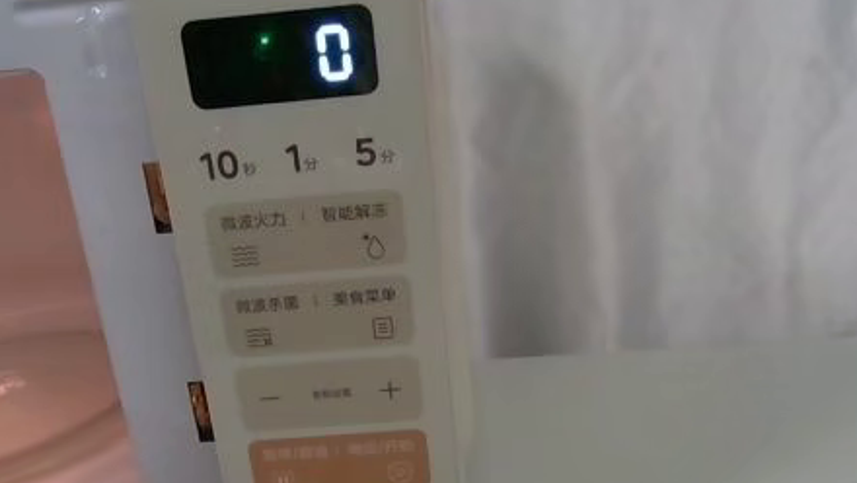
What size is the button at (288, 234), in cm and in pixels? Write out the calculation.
Real size ≈ 5.7 cm
Opposite edges: (210, 241), (402, 226)
Size in the image = sqrt((402 - 210)^2 + (241 - 226)^2) = 193 px
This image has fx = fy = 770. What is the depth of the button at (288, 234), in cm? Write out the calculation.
Distance = focal length * real size / size in the image = 770 * 5.7 / 193 = 22.7 cm
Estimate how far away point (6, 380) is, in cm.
44.2
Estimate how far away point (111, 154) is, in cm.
22.1
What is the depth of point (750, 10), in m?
0.52
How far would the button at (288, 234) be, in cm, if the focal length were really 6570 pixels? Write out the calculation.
Distance = focal length * real size / size in the image = 6570 * 5.7 / 193 = 194.0 cm
